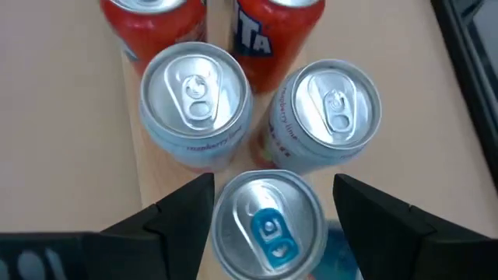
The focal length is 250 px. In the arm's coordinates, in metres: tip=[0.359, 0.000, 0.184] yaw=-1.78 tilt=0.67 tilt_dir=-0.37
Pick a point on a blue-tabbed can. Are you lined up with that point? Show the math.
Blue-tabbed can: at (268, 222)
Spot straight below the gripper: (277, 183)
Error right in the image ≈ -0.006 m
Error up in the image ≈ -0.017 m
Image right, in the arm's axes = (cos(yaw), sin(yaw)) = (cos(-1.78), sin(-1.78)) = (-0.208, -0.978)
Image up, in the arm's axes = (-sin(yaw), cos(yaw)) = (0.978, -0.208)
Move = error right × image right + error up × image up = -0.006 × (-0.208, -0.978) + (-0.017) × (0.978, -0.208) = (-0.015, 0.009) m
Goal = tip + move = (0.359, 0.000) + (-0.015, 0.009) = (0.344, 0.009) m
Distance to move = √((-0.015)² + 0.009²) = 0.017 m
Lined up (within 0.02 m)? 0.017 < 0.02, so yes
